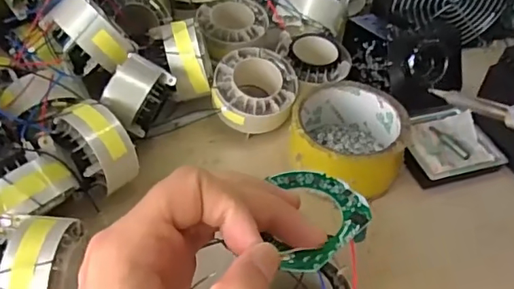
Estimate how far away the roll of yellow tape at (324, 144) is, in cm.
40.3
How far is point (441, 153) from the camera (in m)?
0.41
